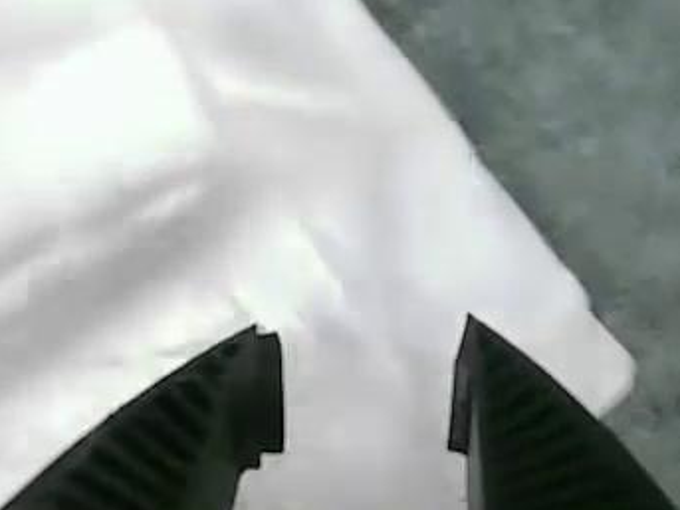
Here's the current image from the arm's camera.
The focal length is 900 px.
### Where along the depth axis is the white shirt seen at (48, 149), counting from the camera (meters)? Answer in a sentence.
The distance from the camera to the white shirt seen at (48, 149) is 0.152 m.

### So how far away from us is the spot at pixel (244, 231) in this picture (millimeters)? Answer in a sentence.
In this image, the depth of the spot at pixel (244, 231) is roughly 156 mm.

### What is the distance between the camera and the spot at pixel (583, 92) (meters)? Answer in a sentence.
The camera is separated from the spot at pixel (583, 92) by 0.160 m.

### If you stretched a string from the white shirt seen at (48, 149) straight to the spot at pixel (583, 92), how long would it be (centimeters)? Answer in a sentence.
A string stretched from the white shirt seen at (48, 149) to the spot at pixel (583, 92) would measure 9.4 cm.

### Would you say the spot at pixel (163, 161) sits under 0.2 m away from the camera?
yes

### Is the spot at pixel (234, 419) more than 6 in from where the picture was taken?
no

